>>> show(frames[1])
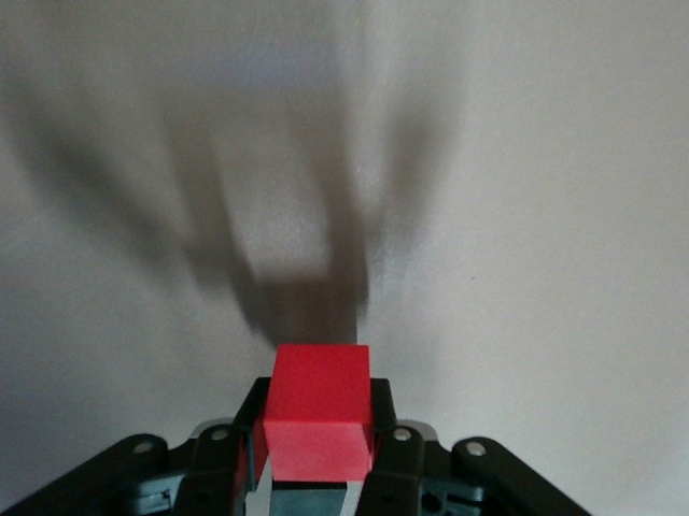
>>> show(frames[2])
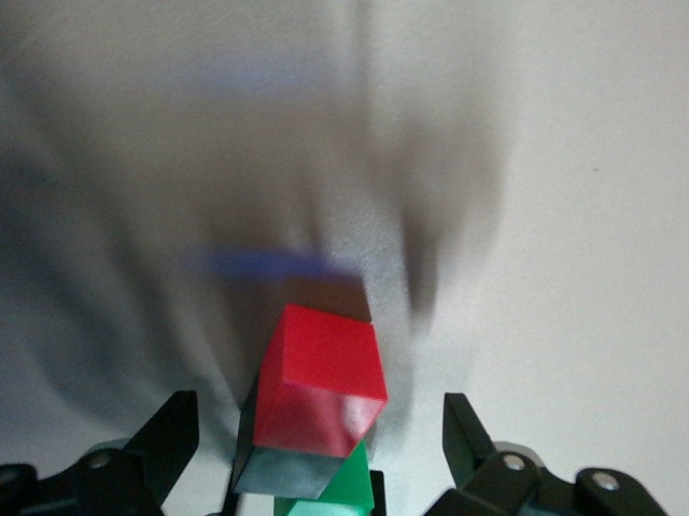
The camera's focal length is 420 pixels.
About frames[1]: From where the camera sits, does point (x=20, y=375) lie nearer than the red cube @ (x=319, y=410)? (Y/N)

N

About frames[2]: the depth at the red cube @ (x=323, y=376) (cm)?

12.2cm

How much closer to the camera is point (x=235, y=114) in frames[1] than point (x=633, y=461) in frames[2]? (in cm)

9.4cm

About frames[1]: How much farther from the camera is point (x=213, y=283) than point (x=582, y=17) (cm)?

3.8cm

